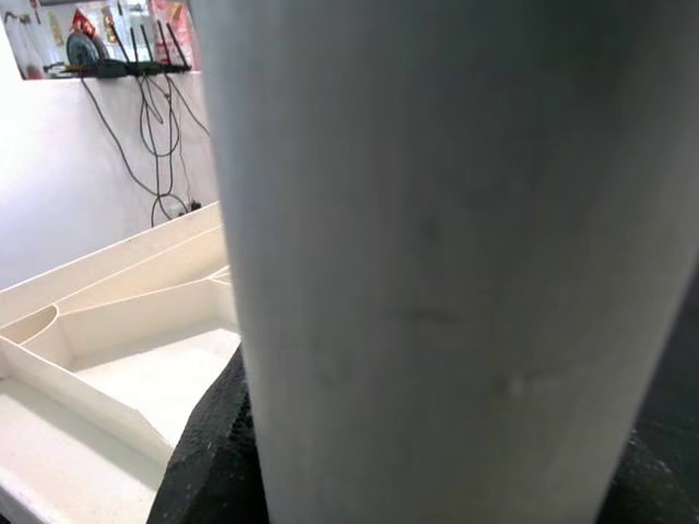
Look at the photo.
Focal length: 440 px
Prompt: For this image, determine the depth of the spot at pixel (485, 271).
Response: Roughly 4.5 cm.

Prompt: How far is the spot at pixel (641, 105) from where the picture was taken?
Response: Roughly 4.0 cm.

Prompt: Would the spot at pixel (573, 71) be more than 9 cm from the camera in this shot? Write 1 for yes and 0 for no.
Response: 0

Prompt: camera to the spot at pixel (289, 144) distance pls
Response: Roughly 4.5 cm.

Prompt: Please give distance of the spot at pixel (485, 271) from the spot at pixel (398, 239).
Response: Roughly 1.0 cm.

